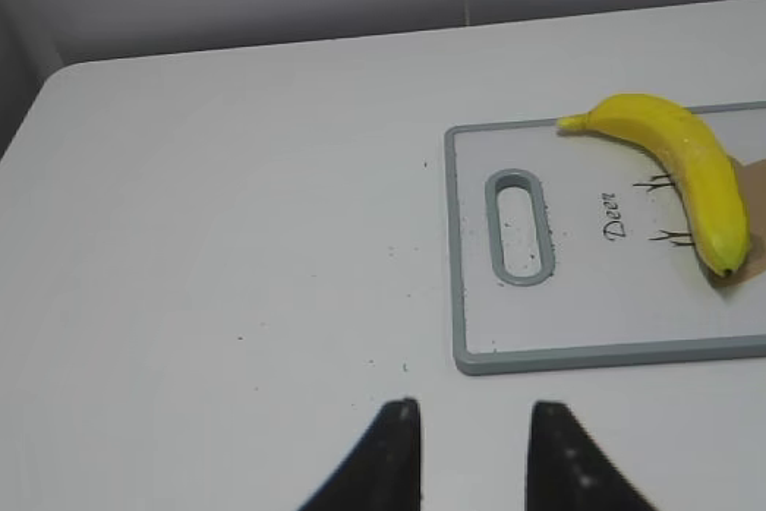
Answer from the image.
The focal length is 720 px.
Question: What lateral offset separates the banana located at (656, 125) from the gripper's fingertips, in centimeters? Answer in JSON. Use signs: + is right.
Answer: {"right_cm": 13.0}

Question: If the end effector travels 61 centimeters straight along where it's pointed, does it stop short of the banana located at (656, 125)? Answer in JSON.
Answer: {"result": false}

